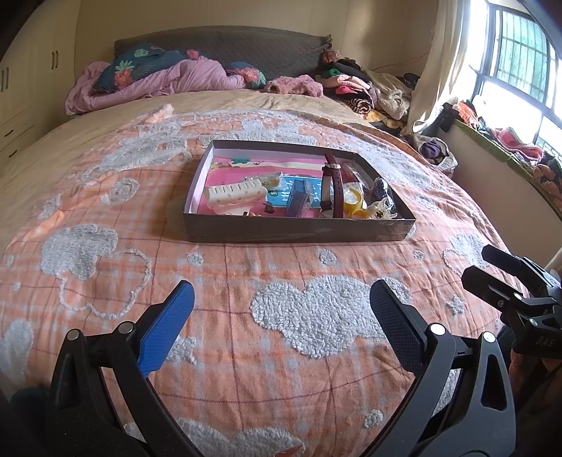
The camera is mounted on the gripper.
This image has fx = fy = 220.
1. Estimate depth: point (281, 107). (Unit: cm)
88.4 centimeters
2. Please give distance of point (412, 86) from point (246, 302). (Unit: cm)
227.0 centimeters
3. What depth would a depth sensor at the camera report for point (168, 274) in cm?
19.2 centimeters
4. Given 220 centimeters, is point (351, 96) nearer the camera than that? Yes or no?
yes
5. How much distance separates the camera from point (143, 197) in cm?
27.7 centimeters
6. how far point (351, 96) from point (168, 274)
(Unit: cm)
175.2 centimeters
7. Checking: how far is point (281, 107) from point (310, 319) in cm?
93.3 centimeters
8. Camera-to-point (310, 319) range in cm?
18.7 centimeters
